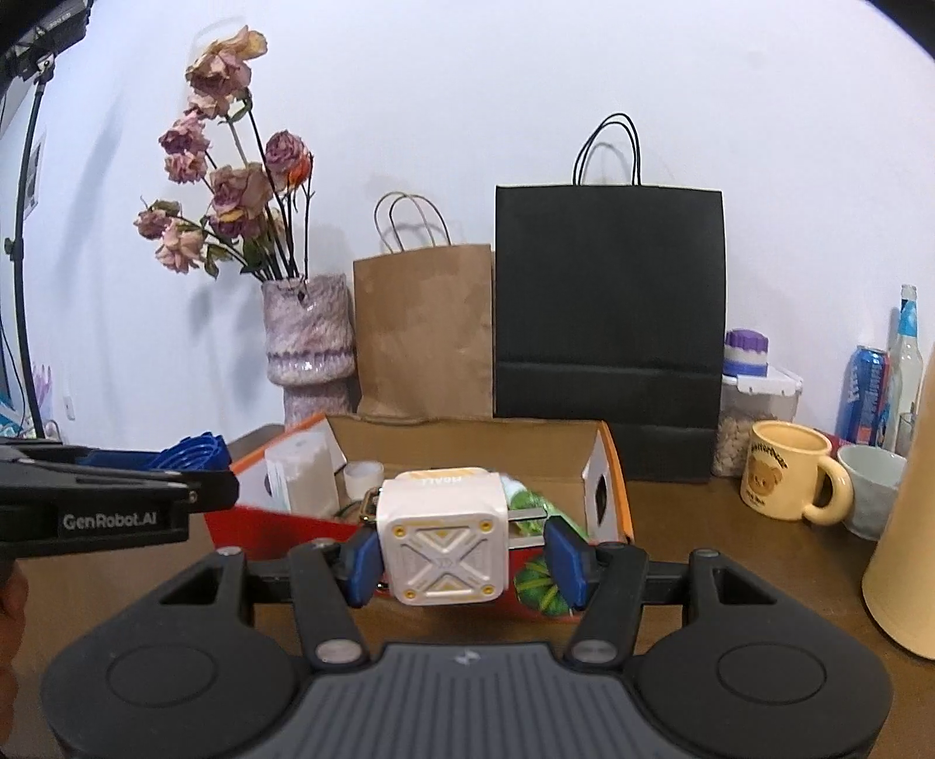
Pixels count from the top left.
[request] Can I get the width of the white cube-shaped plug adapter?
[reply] 0.038 m
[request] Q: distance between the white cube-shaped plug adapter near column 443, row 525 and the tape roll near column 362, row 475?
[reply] 0.359 m
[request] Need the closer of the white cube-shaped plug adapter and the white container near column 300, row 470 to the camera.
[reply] the white cube-shaped plug adapter
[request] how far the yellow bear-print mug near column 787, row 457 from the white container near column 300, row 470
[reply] 0.452 m
